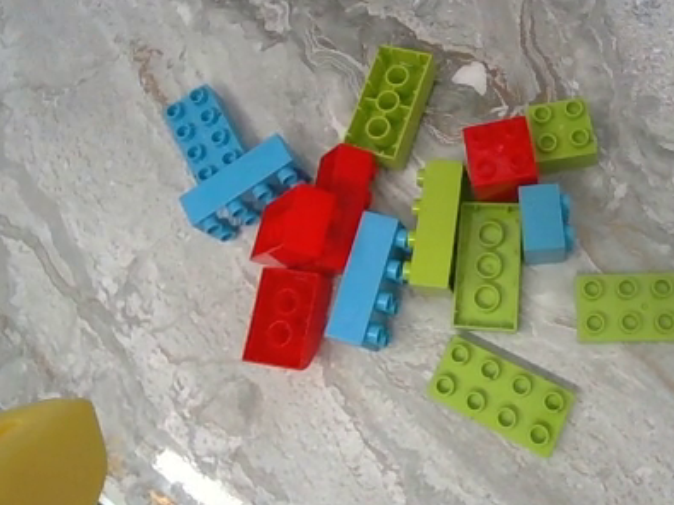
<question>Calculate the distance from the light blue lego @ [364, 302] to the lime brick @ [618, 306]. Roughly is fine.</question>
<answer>12 centimeters</answer>
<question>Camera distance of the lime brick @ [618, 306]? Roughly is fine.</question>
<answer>31 centimeters</answer>
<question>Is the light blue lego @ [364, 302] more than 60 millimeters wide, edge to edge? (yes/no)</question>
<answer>No</answer>
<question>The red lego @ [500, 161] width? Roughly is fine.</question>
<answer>3 centimeters</answer>
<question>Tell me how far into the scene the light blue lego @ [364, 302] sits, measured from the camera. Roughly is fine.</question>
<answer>32 centimeters</answer>
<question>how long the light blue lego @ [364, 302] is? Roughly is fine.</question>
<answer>6 centimeters</answer>
